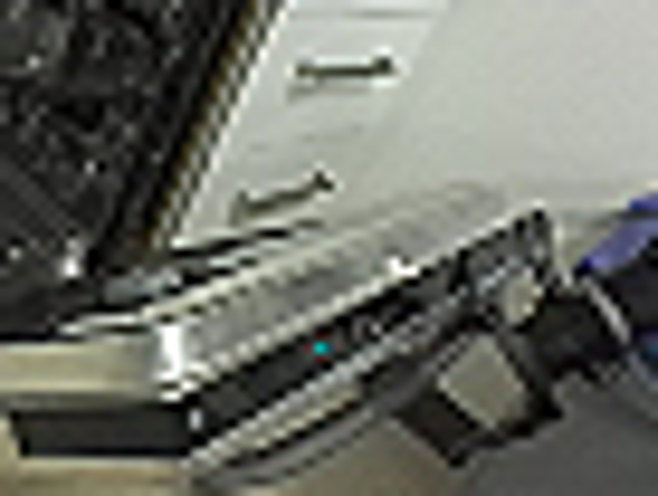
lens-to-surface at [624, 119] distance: 1.401 meters.
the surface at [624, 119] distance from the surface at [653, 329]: 0.741 meters.
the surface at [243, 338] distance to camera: 0.520 meters.
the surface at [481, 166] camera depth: 1.514 meters.
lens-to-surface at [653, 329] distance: 0.733 meters.
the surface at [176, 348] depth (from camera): 0.494 meters.
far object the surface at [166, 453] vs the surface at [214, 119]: The surface at [214, 119].
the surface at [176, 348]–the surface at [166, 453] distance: 0.066 meters.
